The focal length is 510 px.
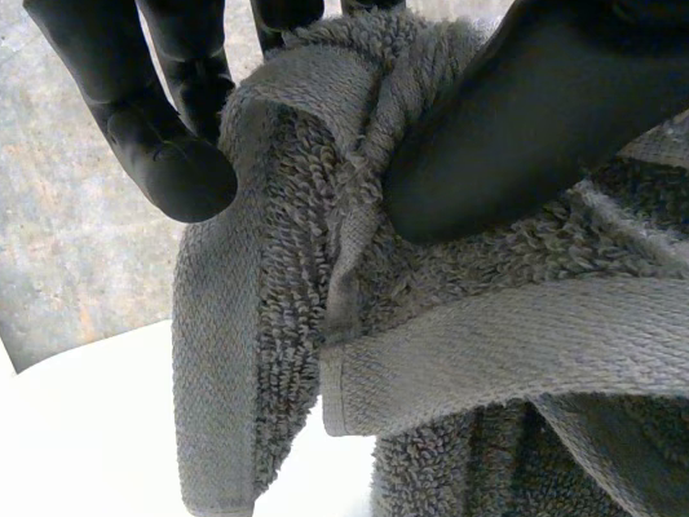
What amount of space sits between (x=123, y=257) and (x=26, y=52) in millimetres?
240

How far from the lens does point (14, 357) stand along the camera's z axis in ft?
1.927

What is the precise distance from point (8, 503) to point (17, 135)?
39.4 centimetres

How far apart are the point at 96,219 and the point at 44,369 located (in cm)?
17.5

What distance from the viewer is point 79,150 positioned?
1.846 feet

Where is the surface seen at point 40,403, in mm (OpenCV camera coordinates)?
(-276, 132, 463)

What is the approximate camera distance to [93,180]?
572 mm

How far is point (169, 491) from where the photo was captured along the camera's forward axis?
0.962 ft

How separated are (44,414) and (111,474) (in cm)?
16.0

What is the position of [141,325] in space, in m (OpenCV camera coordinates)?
(-0.244, 0.080, 0.614)

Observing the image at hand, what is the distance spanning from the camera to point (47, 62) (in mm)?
539

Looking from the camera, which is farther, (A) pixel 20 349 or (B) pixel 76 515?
(A) pixel 20 349

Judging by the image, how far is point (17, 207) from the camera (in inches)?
22.19

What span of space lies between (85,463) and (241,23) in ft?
1.519

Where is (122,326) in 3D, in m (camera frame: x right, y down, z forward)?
(-0.266, 0.081, 0.611)

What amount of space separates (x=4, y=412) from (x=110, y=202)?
0.239m

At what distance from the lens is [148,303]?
0.611 m

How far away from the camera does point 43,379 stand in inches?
20.86

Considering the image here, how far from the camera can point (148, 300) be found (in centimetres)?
61.1
